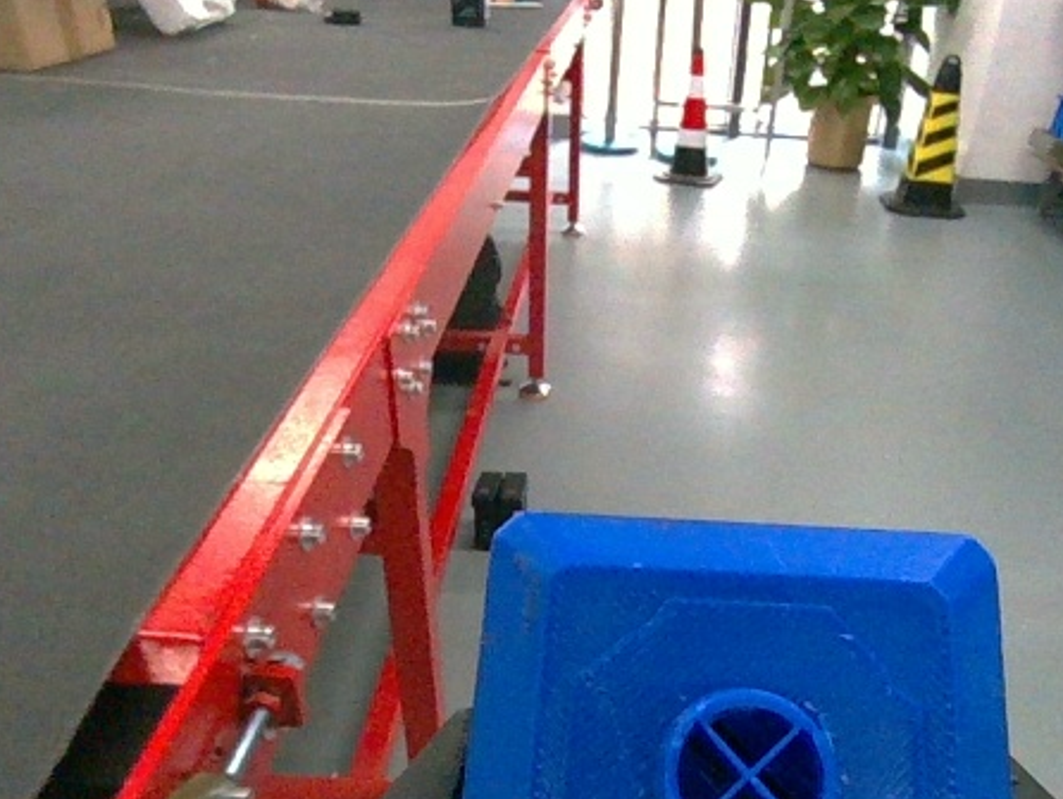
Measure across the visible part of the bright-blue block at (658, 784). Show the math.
True span ~ 4.1 cm
Opposite edges: (465, 784), (1009, 784)
Apparent span = 1009 - 465 = 544 px
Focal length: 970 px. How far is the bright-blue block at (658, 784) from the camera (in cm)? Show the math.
Depth = focal length * true span / apparent span = 970 * 4.1 / 544 = 7.3 cm
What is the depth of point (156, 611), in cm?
44.5
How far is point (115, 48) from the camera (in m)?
1.773
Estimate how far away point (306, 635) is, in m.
0.530
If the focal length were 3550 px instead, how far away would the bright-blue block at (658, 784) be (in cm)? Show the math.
Depth = focal length * true span / apparent span = 3550 * 4.1 / 544 = 26.8 cm
